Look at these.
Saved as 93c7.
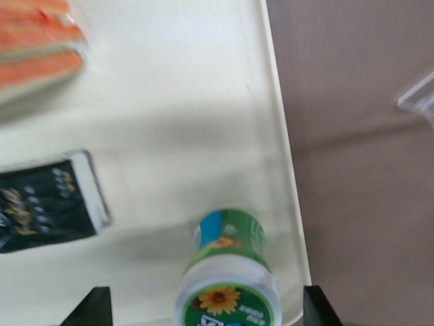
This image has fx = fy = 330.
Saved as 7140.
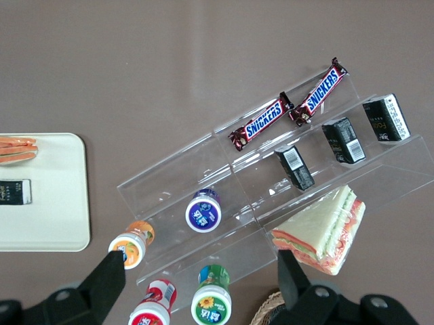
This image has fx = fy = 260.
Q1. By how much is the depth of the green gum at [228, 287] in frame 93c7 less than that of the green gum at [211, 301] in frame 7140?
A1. 7.7 in

